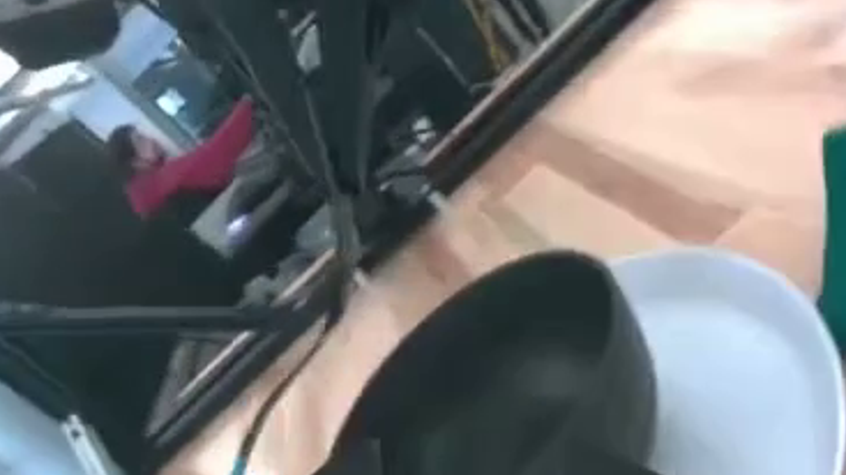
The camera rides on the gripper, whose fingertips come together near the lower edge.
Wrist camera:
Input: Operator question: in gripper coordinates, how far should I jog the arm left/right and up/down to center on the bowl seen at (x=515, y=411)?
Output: It's 4.5 cm right and 10.7 cm down in the gripper's frame.
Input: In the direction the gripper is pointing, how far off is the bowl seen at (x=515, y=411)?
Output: Roughly 23.3 cm ahead of the tips.
